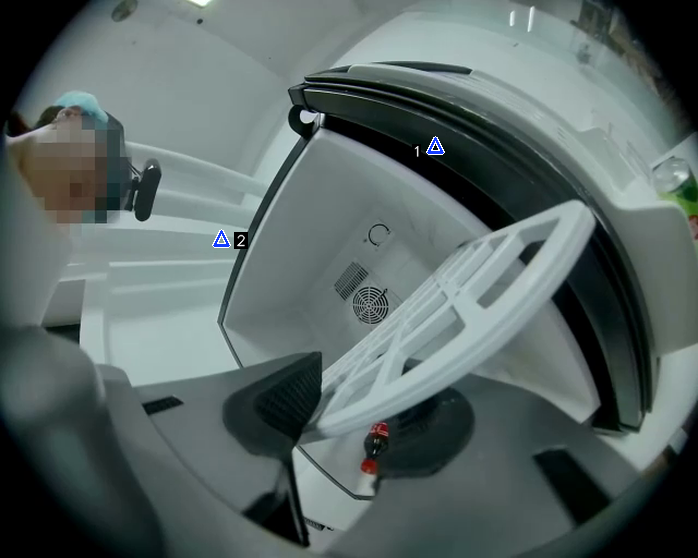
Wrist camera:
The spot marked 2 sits 89.1 cm from the camera.
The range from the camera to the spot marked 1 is 7.7 cm.
